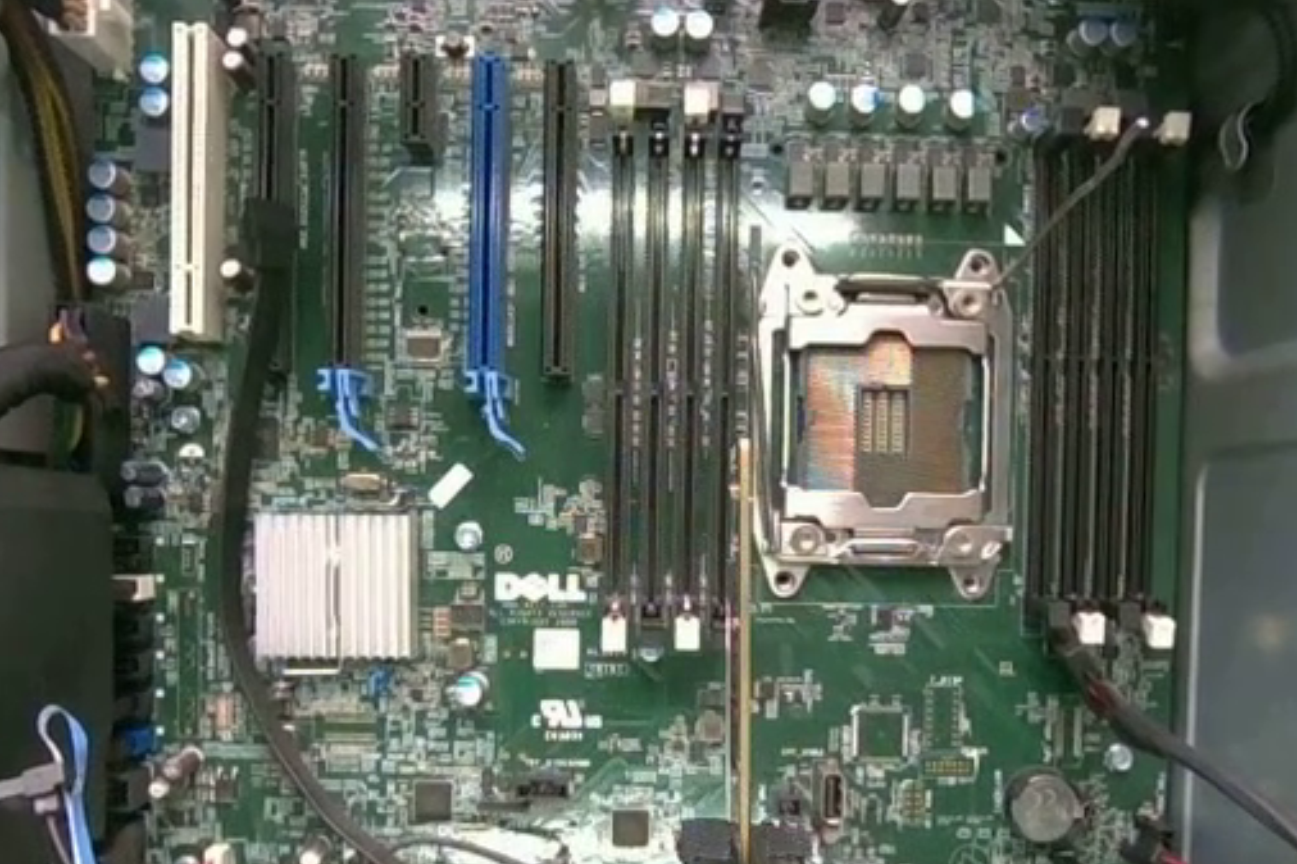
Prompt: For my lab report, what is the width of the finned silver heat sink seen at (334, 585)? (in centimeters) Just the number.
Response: 4.7

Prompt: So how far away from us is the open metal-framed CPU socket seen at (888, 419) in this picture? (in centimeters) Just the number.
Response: 29.8

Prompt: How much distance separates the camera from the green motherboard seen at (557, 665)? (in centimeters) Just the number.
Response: 29.9

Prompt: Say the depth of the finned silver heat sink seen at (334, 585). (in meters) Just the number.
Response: 0.292

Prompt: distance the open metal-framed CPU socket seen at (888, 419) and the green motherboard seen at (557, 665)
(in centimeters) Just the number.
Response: 12.2

